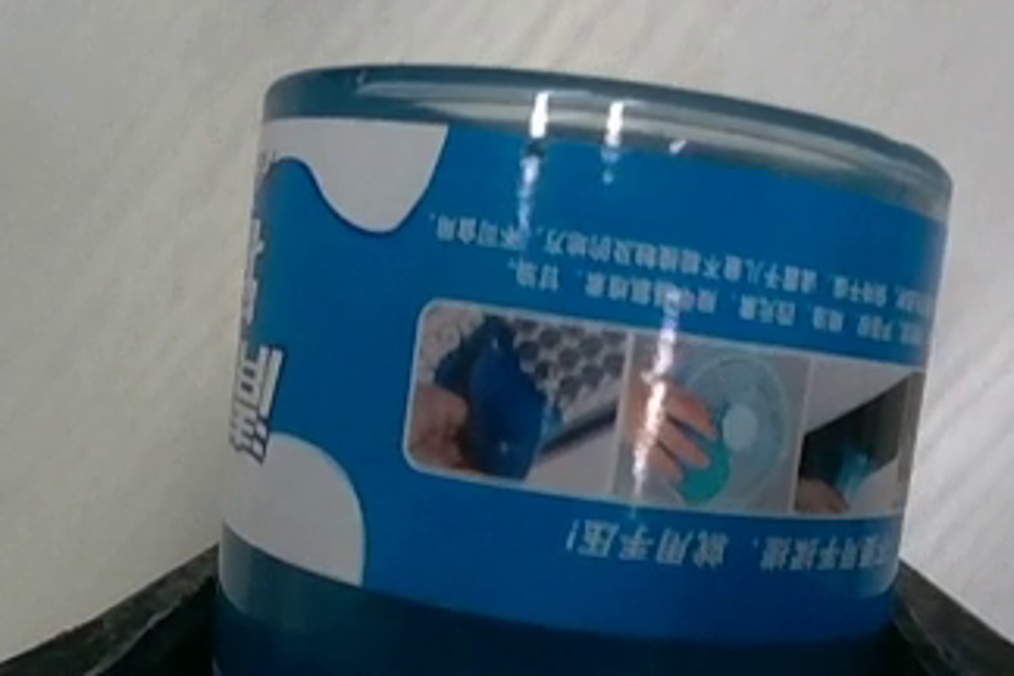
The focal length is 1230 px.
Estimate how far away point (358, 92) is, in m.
0.09
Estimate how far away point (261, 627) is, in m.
0.10
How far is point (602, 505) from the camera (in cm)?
8.9
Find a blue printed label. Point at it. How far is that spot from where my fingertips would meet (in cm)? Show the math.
Where the fingertips would meet: at (554, 570), depth: about 14.9 cm
Blue printed label: at (577, 386), depth: about 8.7 cm
Ahead = object depth - fingertip depth = 8.7 - 14.9 = -6.2 cm
Right of the fingertips: about 0.4 cm
Down from the fingertips: about -2.0 cm
Straight-line distance = sqrt(ahead^2 + right^2 + down^2) = sqrt((-6.2)^2 + 0.4^2 + (-2.0)^2) = 6.5 cm
